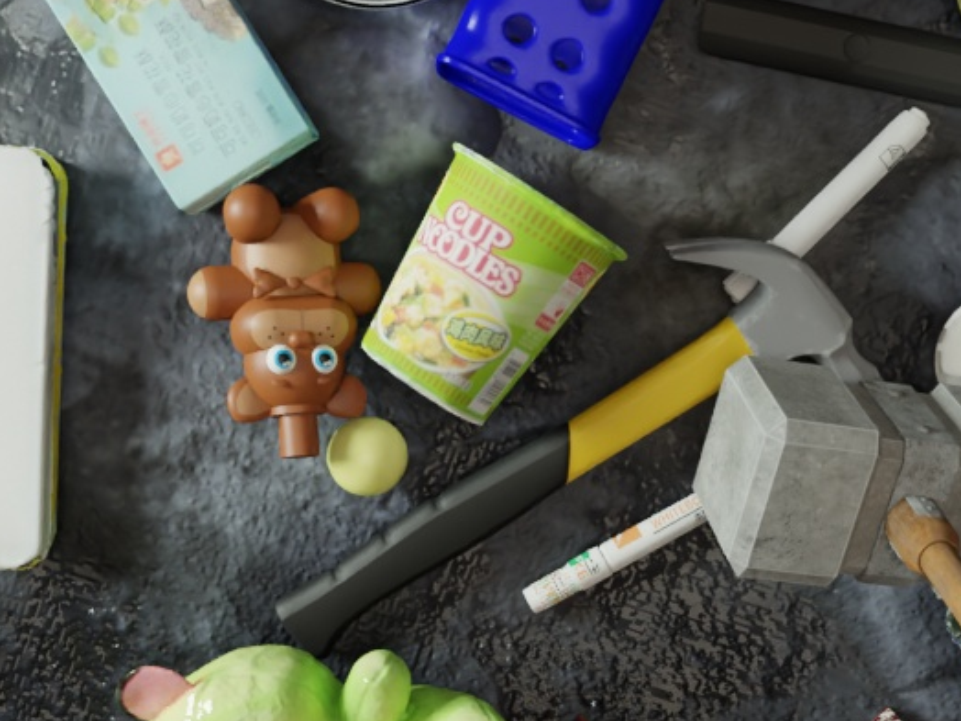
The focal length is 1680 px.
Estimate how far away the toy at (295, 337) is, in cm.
81.3
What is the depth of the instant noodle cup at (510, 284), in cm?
80.4
